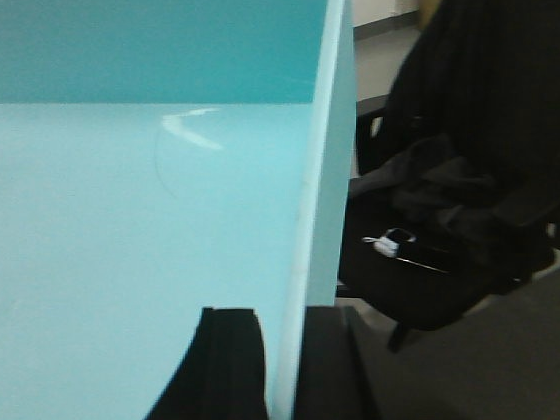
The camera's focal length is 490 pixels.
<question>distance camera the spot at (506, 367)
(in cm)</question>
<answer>Roughly 53.6 cm from the viewpoint.</answer>
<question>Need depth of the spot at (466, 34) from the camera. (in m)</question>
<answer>The camera is 1.040 m from the spot at (466, 34).</answer>
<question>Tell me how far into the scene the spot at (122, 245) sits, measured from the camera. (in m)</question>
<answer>About 0.232 m from the camera.</answer>
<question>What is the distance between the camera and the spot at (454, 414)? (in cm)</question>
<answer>It's roughly 7.5 cm from the lens.</answer>
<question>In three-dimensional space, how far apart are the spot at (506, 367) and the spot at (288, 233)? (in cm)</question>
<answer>They're about 40.8 cm apart.</answer>
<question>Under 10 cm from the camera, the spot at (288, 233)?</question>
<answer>No</answer>
